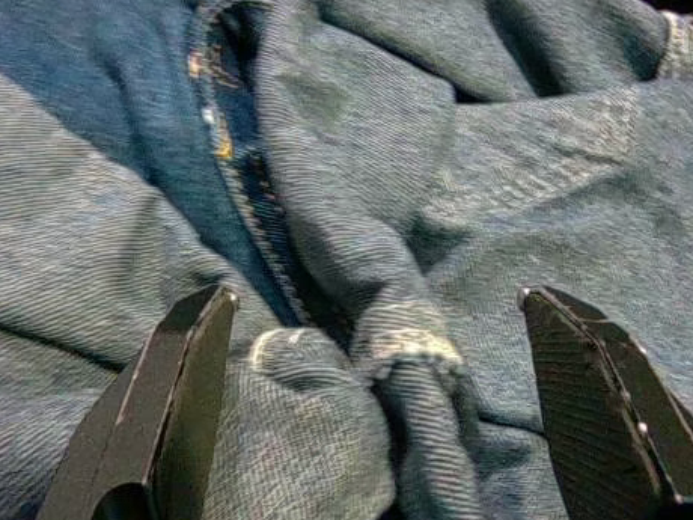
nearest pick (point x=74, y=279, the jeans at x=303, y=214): Point x=74, y=279.
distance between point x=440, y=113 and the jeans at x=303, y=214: 0.052m.
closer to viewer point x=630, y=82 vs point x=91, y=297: Point x=91, y=297.
